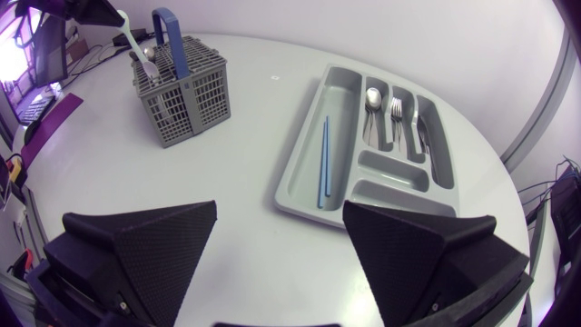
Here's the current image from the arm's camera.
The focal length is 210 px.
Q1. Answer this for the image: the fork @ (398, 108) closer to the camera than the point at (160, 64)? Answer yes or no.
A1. no

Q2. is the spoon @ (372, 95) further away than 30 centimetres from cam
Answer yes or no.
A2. yes

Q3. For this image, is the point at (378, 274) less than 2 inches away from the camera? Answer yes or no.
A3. no

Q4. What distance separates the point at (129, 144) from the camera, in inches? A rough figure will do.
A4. 13 inches

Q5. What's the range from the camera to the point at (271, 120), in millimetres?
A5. 384 millimetres

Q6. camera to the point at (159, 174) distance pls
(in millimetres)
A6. 290 millimetres

